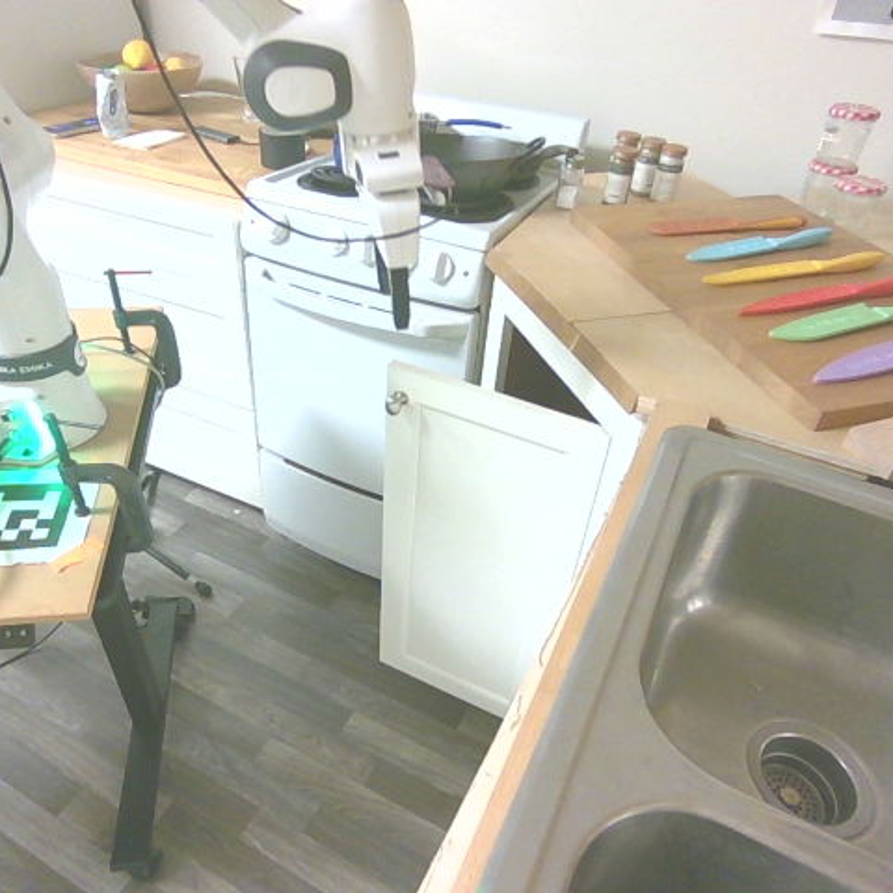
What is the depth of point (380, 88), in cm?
73.5
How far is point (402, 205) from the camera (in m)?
0.761
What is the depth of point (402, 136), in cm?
77.1
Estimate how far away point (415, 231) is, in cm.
77.4
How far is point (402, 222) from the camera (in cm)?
76.7
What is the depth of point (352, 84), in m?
0.731
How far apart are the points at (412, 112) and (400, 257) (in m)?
0.151
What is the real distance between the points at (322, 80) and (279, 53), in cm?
4.7
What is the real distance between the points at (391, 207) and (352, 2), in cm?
18.8
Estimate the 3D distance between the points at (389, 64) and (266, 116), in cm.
13.2
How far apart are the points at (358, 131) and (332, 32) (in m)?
0.093
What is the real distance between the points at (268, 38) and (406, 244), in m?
0.237
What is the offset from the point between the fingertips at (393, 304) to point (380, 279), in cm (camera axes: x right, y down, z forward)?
-1.7, -3.5, 2.0
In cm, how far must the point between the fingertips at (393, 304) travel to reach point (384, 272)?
4.7
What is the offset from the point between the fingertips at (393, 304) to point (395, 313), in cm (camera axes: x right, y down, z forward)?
0.3, 2.0, -4.8
